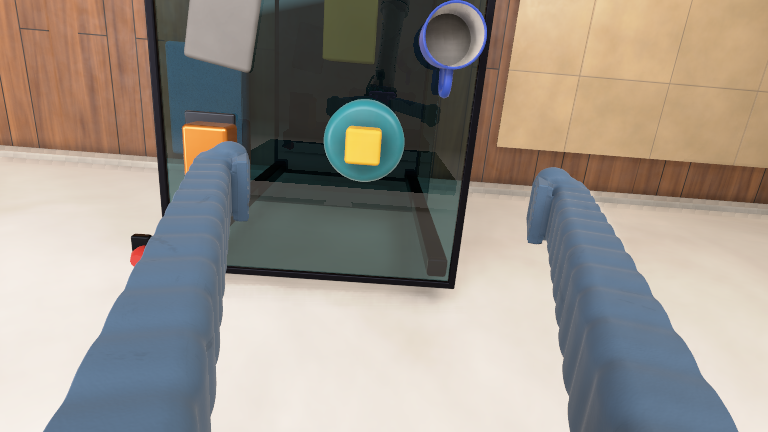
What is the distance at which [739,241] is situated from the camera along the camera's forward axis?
1.170m

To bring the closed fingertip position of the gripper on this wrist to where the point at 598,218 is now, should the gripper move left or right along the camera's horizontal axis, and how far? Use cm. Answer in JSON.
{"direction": "right", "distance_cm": 9.8}

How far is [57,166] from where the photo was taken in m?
1.345

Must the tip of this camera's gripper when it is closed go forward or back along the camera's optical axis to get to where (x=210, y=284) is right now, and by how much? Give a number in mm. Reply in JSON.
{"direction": "back", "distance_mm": 184}

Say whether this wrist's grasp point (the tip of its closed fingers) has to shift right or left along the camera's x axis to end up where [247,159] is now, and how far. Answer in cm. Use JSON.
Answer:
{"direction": "left", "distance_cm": 9.0}

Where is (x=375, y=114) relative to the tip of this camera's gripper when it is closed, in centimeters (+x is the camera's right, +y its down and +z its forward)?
(-1.6, -11.4, 26.4)

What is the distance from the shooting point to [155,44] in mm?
580

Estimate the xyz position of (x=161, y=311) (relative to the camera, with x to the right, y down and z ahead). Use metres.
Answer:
(-0.051, 0.022, 0.098)

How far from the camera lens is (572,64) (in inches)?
55.10

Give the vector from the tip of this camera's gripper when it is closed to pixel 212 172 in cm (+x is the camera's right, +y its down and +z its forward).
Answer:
(-9.6, -0.4, -7.1)

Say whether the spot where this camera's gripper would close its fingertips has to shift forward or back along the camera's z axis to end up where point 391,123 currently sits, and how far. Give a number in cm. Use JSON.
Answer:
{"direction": "forward", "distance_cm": 26.8}

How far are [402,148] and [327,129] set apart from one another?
0.104 metres

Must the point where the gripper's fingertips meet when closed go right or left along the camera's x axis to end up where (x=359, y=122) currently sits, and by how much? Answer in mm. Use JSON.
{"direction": "left", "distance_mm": 37}

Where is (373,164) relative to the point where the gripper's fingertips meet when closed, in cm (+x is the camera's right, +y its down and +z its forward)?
(-1.8, -4.6, 24.5)

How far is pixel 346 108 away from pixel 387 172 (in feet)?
0.333

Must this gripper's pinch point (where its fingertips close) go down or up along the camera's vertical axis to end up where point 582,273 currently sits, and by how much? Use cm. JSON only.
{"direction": "down", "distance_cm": 3.9}

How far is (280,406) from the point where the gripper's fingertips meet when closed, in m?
0.302

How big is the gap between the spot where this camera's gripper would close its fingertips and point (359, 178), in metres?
0.297

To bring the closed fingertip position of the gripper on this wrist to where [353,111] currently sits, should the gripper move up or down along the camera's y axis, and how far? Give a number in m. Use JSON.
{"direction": "up", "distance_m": 0.117}

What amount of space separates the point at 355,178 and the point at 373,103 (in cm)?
10.3
